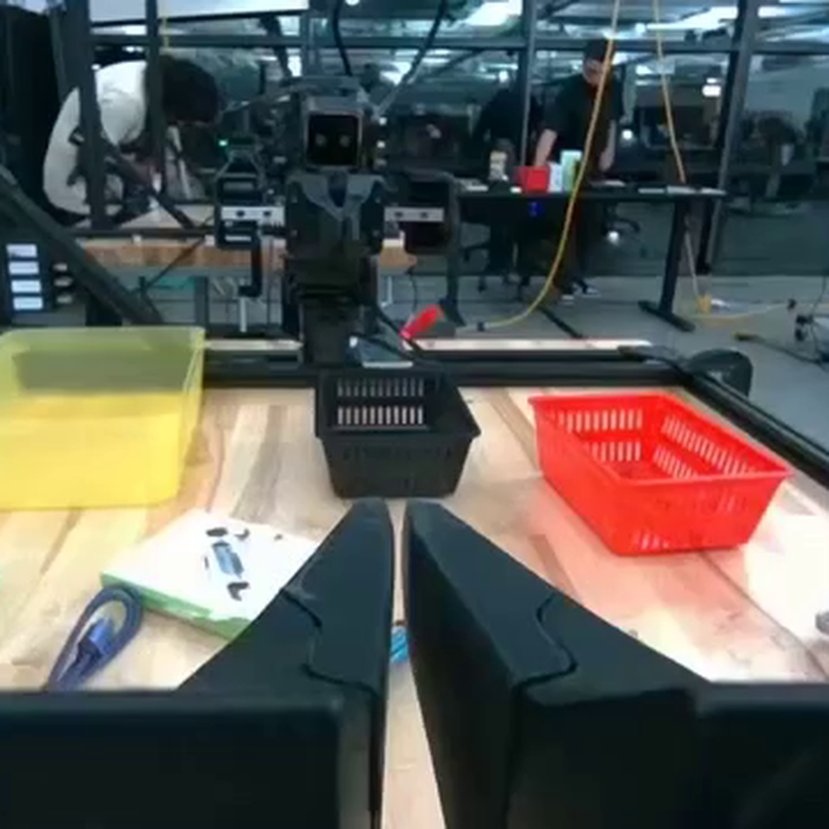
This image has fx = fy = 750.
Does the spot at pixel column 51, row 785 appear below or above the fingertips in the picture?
Below.
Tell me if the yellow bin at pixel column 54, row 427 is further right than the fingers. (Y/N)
N.
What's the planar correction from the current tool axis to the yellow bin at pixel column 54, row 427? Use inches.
Left 8 inches, then down 5 inches.
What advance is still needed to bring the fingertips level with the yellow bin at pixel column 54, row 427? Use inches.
Approximately 14 inches.
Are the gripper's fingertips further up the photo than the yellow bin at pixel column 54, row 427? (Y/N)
N.
